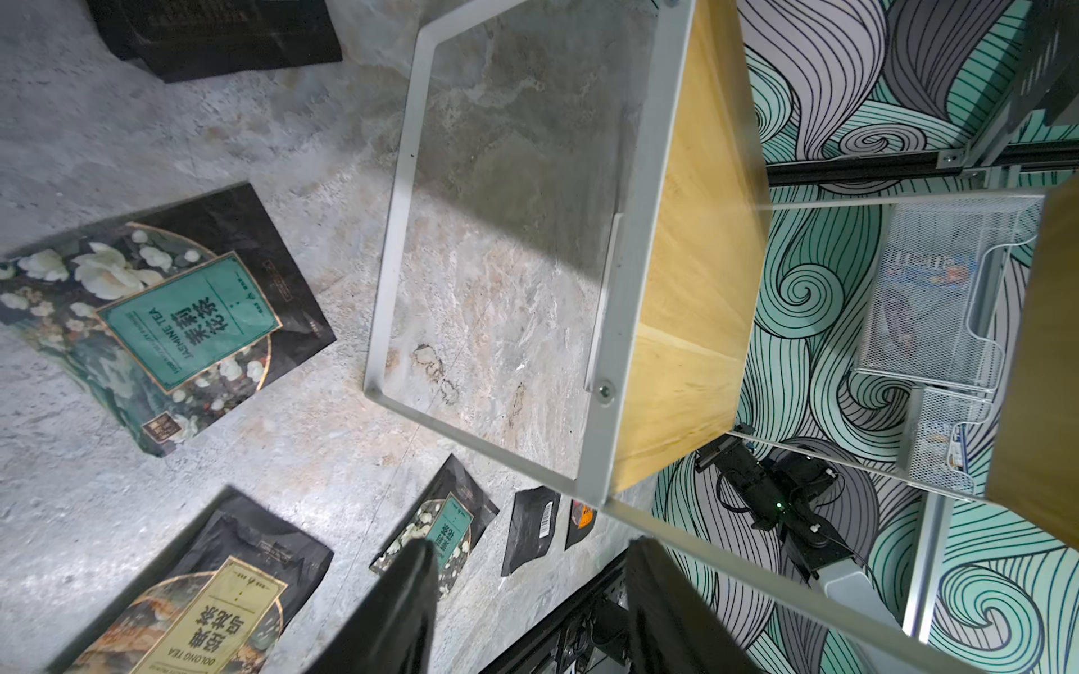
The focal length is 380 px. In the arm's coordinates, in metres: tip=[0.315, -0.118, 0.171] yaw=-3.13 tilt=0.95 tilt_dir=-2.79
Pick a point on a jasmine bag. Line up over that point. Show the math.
Jasmine bag: at (175, 315)
Going straight down, the gripper lands at: (278, 411)
Offset right in the image ≈ -0.033 m
Offset up in the image ≈ 0.049 m
Image right, in the arm's axes = (cos(yaw), sin(yaw)) = (cos(-3.13), sin(-3.13)) = (-1.000, -0.012)
Image up, in the arm's axes = (-sin(yaw), cos(yaw)) = (0.012, -1.000)
Move = offset right * image right + offset up * image up = -0.033 * (-1.000, -0.012) + 0.049 * (0.012, -1.000) = (0.034, -0.049) m
Target = tip + move = (0.315, -0.118) + (0.034, -0.049) = (0.349, -0.167) m
Length of the move = sqrt(0.034^2 + (-0.049)^2) = 0.060 m
Already lined up (within 0.02 m)? 0.060 >= 0.02, so no
